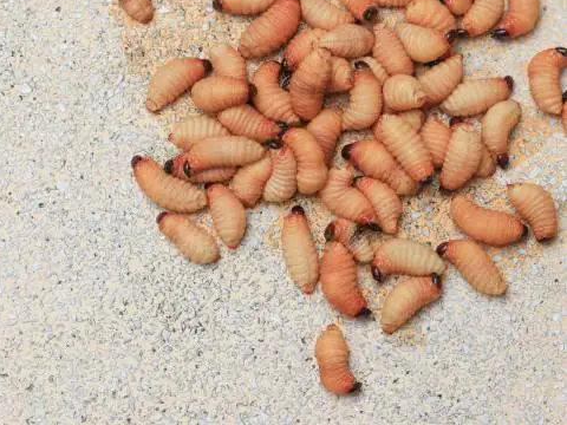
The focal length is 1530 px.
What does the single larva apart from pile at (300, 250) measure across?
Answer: 1.4 centimeters
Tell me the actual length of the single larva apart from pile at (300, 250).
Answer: 3.9 centimeters
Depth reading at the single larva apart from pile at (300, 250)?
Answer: 68.8 centimeters
